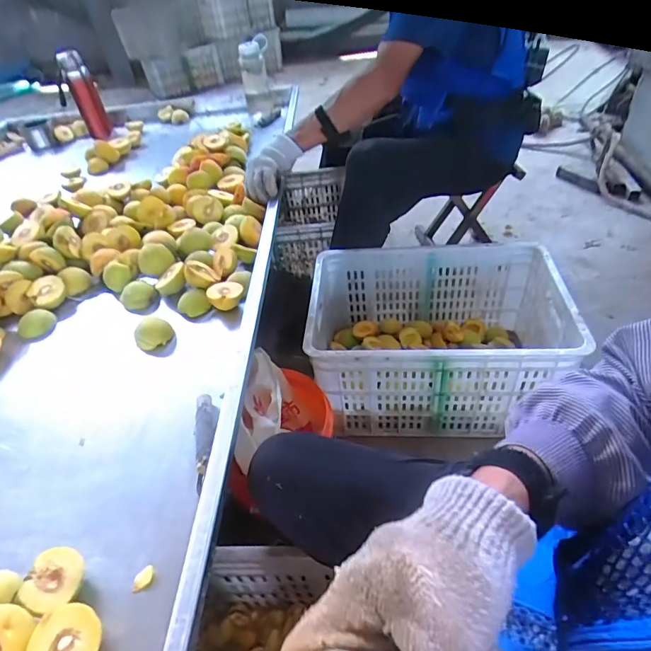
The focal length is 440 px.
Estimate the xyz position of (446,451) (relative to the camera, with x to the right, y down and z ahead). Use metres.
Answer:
(0.269, 0.280, 0.979)

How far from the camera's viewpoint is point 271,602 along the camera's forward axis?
27.12 inches

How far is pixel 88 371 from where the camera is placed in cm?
68.4

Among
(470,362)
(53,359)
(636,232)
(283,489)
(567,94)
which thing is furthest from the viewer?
(567,94)

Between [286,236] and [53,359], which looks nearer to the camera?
[53,359]

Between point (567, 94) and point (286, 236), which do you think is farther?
point (567, 94)

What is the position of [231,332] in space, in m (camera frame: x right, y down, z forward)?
(-0.152, 0.012, 0.711)

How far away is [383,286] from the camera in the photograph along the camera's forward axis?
1126mm

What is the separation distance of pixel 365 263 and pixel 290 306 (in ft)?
0.817

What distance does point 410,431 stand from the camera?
98.3 cm

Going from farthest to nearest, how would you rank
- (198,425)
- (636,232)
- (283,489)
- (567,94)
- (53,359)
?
(567,94)
(636,232)
(53,359)
(198,425)
(283,489)

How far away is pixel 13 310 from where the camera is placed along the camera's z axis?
2.495ft

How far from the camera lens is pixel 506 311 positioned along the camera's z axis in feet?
3.679

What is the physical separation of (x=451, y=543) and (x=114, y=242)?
0.879 meters

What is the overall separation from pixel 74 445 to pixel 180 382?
155mm

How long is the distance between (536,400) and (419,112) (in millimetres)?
872

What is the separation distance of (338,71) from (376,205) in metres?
1.471

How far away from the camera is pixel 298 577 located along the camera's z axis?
0.605m

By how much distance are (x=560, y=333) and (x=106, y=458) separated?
2.748 ft

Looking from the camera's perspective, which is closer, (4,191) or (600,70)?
(4,191)

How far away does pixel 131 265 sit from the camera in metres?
0.817

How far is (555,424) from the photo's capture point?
11.05 inches

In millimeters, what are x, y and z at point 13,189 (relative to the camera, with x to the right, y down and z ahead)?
(-841, -365, 1192)
